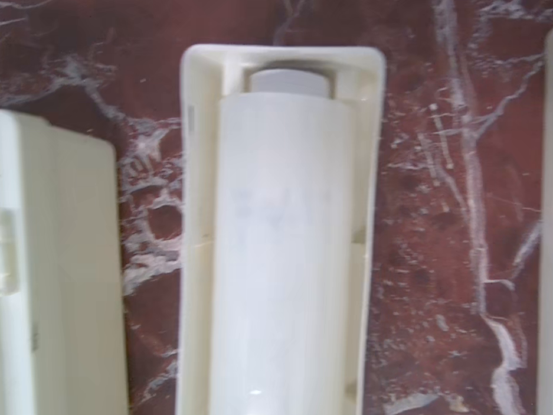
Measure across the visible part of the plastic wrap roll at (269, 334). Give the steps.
True span ≈ 6.1 cm
Edges: (211, 332), (343, 337)
Span in the image = √((343 − 211)² + (337 − 332)²) = 132 px
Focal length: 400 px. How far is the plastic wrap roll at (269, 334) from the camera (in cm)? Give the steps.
Distance = focal length × true span ÷ span in the image = 400 × 6.1 ÷ 132 = 18.5 cm
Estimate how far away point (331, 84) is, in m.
0.19
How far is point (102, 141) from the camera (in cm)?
24.2
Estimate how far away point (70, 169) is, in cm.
20.7
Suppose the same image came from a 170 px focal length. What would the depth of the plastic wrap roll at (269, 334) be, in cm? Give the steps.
Distance = focal length × true span ÷ span in the image = 170 × 6.1 ÷ 132 = 7.9 cm
